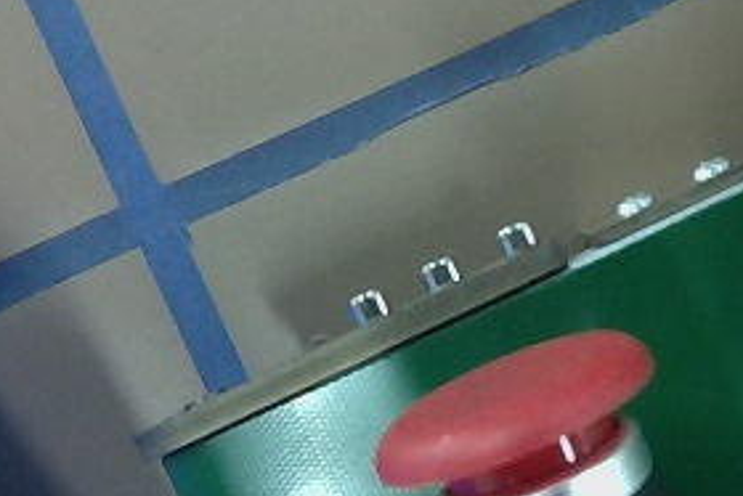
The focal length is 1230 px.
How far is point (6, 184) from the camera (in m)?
0.28
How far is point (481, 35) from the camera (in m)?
0.28
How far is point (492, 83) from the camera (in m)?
0.28
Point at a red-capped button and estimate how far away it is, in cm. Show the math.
Pixel: (513, 428)
Opposite edges: (380, 476), (655, 370)
Apparent size = √((655 − 380)² + (476 − 370)²) = 295 px
True size ≈ 3.8 cm
Distance from the camera = focal length × true size / apparent size = 1230 × 3.8 / 295 = 15.8 cm
